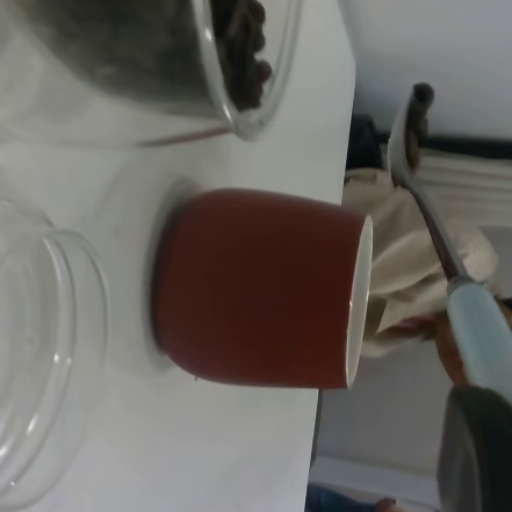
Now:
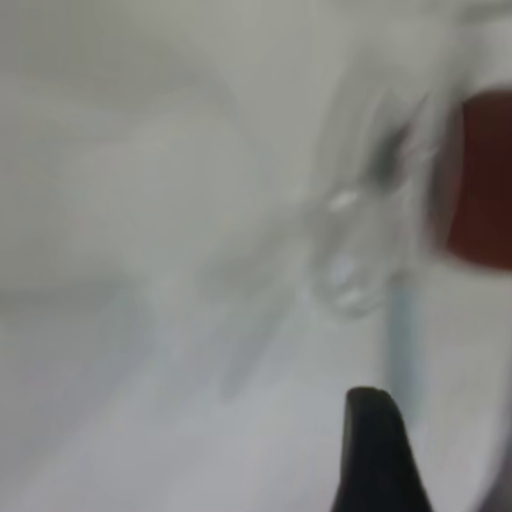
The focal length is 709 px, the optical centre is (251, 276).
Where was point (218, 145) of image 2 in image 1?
out of view
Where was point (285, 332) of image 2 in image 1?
out of view
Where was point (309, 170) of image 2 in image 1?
out of view
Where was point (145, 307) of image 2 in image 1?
out of view
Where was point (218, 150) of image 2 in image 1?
out of view
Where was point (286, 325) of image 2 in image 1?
out of view
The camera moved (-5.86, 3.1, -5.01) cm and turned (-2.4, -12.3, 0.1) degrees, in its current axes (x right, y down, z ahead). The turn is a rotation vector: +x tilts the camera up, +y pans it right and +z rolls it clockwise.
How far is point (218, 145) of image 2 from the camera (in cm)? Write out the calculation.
Same point in image 1: out of view, so can't triangulate
Estimated depth ≈ 18.2 cm
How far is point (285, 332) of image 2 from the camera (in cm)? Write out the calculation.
Same point in image 1: out of view, so can't triangulate
Estimated depth ≈ 24.3 cm
